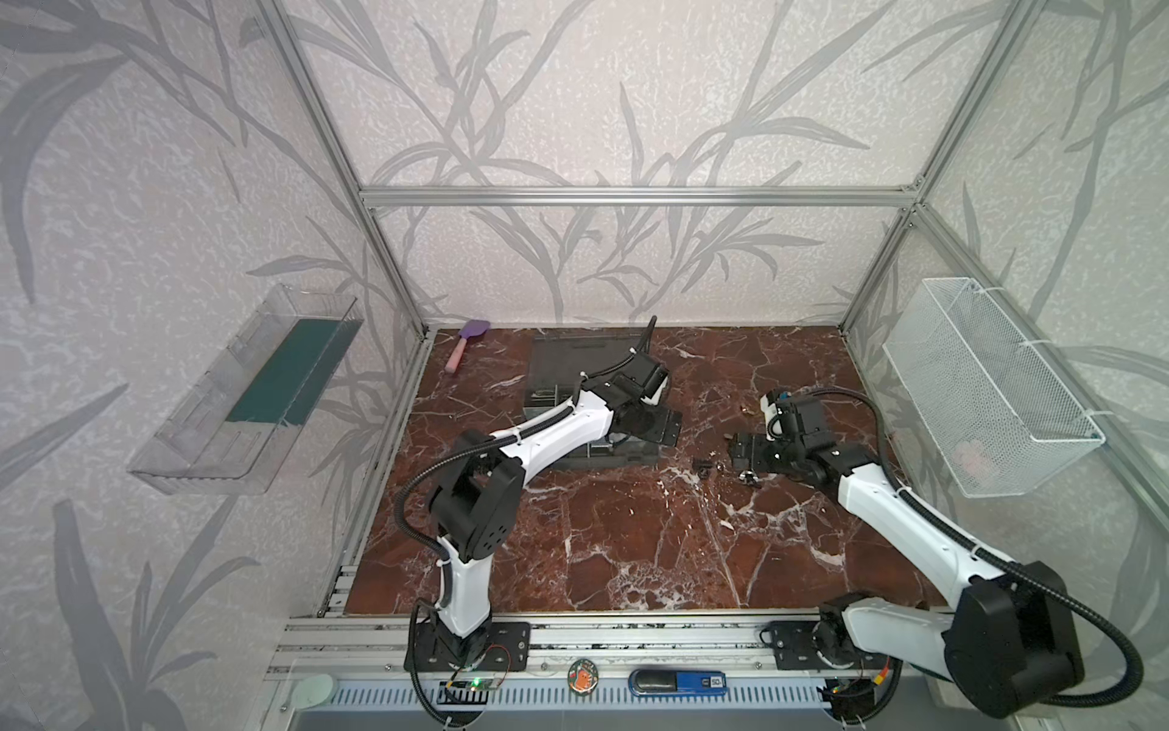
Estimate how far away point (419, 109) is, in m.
0.847
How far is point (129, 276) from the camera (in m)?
0.530
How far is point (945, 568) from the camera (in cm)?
45.4
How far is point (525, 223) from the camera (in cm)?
103.7
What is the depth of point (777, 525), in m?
0.892
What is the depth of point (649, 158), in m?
0.929
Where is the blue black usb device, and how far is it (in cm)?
(648, 681), 67.3 cm
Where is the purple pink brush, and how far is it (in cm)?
(475, 326), 125.5 cm
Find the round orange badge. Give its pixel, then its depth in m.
(584, 674), 0.722 m
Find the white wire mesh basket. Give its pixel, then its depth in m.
(989, 432), 0.787 m
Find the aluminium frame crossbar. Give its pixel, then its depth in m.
(869, 197), 0.965 m
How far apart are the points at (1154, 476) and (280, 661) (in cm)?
129.1
